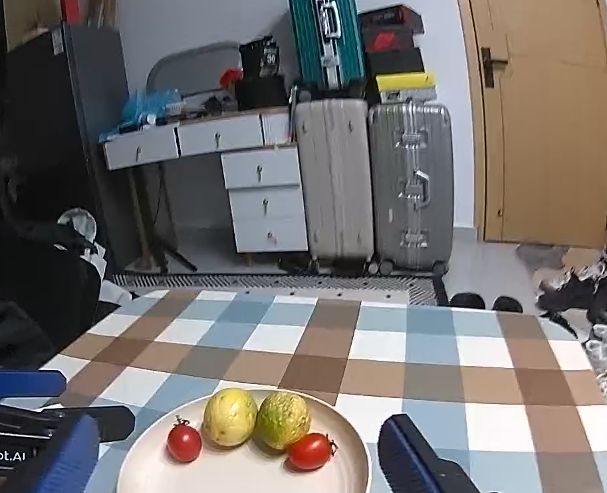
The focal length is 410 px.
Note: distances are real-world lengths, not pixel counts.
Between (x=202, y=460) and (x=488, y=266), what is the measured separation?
1851mm

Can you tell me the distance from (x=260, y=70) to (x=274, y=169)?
0.46m

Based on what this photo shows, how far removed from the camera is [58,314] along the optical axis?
69.0cm

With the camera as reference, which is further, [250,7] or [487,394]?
[250,7]

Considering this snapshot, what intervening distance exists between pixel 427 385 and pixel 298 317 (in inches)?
8.48

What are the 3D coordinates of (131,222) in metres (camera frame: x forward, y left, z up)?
(2.175, 0.965, 0.159)

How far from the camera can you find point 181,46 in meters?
2.10

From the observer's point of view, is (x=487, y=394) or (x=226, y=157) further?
(x=226, y=157)

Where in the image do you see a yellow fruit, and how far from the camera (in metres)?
(230, 417), 0.307 metres

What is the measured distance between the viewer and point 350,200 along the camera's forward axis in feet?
5.73

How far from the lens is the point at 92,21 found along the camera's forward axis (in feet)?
6.58

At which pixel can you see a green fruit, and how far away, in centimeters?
(284, 420), 30.1 centimeters

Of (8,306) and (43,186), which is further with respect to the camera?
(43,186)

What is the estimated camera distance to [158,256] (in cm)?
222.6

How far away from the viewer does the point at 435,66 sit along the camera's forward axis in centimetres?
192.6

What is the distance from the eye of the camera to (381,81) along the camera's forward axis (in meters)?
1.67

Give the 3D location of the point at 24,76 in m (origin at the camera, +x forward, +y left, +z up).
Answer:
(1.753, 1.473, 1.036)

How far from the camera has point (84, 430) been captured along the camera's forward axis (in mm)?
93

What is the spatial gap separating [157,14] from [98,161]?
3.224 ft
